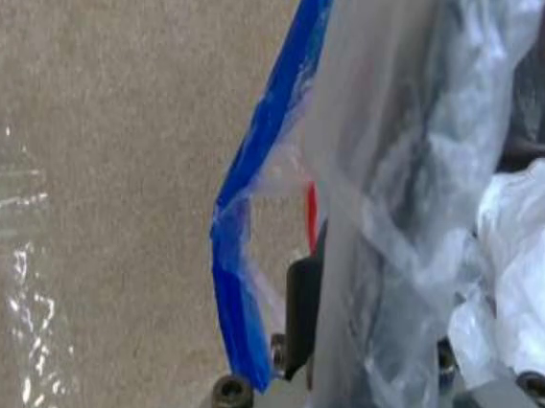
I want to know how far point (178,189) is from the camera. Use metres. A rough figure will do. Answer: That's 0.43 metres.
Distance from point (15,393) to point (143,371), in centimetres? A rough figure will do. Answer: Roughly 10 centimetres.
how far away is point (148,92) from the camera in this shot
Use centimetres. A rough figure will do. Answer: That's 43 centimetres.
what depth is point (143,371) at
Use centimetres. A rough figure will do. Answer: Maybe 41 centimetres.
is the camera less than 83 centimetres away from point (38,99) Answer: yes
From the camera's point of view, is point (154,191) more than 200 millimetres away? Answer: yes
